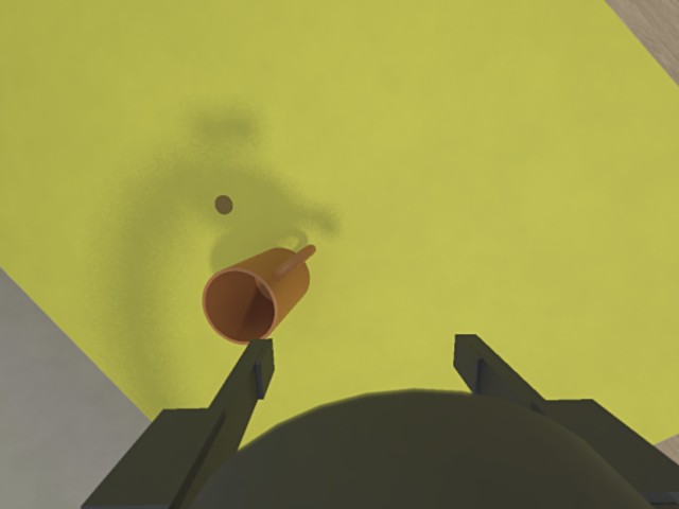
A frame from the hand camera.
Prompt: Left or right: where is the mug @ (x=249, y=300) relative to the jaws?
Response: left

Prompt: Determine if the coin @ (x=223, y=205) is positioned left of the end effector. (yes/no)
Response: yes

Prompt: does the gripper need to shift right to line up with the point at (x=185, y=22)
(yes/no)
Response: no

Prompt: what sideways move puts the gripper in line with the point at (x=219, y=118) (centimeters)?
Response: left: 14.3 centimetres

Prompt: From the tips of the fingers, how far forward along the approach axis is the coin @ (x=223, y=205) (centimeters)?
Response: roughly 21.9 centimetres

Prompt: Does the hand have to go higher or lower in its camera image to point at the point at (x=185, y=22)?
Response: up

